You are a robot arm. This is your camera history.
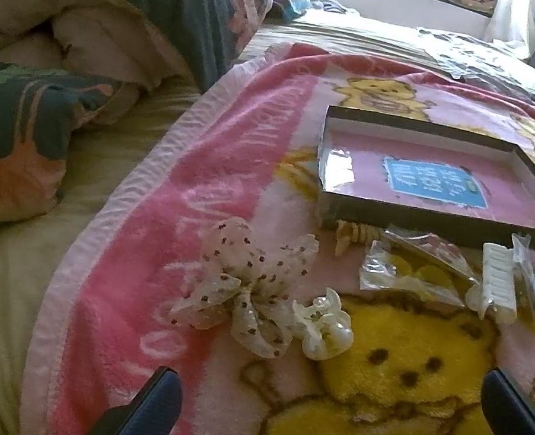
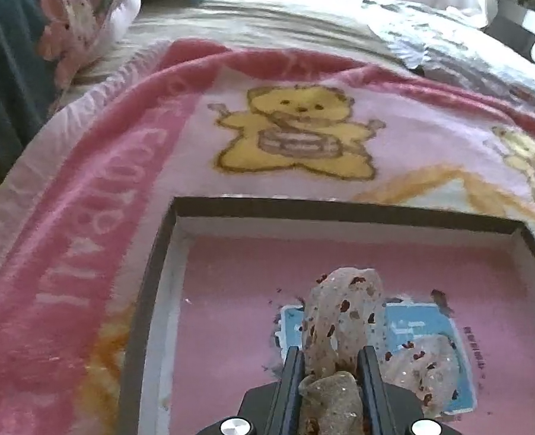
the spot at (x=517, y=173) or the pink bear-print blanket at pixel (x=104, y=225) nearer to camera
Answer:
The pink bear-print blanket at pixel (x=104, y=225).
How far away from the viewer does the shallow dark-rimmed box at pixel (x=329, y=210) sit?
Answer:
272 mm.
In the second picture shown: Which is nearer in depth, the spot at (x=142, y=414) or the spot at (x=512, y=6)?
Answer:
The spot at (x=142, y=414).
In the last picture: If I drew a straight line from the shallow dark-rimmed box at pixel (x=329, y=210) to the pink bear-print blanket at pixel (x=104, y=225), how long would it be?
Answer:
183 mm.
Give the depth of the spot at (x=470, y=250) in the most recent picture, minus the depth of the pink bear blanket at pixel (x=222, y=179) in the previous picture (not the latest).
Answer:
-119 mm.
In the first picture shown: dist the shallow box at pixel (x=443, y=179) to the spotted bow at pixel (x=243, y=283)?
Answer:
299 mm.
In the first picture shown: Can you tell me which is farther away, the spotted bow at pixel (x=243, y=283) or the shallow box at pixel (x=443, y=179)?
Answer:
The shallow box.
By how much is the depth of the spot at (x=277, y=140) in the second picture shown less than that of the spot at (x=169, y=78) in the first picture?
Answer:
280 mm.
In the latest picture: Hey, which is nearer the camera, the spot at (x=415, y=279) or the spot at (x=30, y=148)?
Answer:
The spot at (x=415, y=279).
